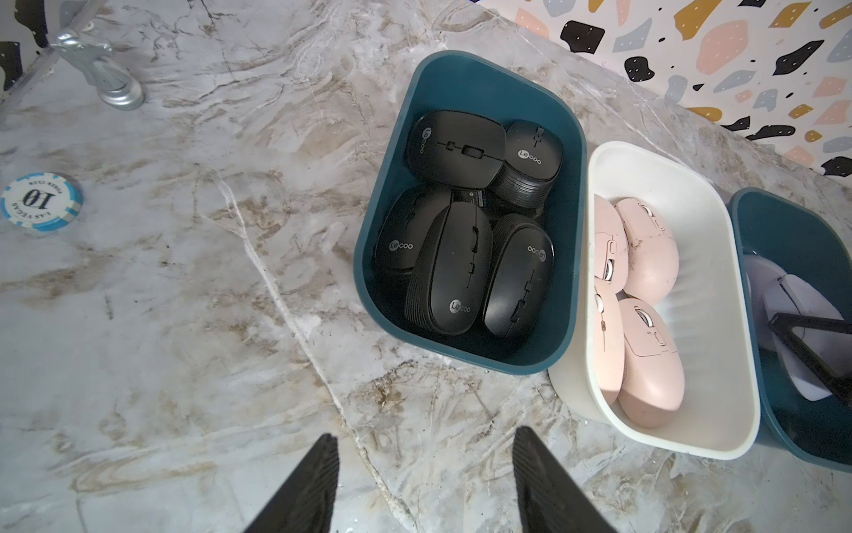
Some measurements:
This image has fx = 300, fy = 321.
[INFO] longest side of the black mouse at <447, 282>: 0.087 m.
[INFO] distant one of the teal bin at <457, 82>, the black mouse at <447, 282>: The teal bin.
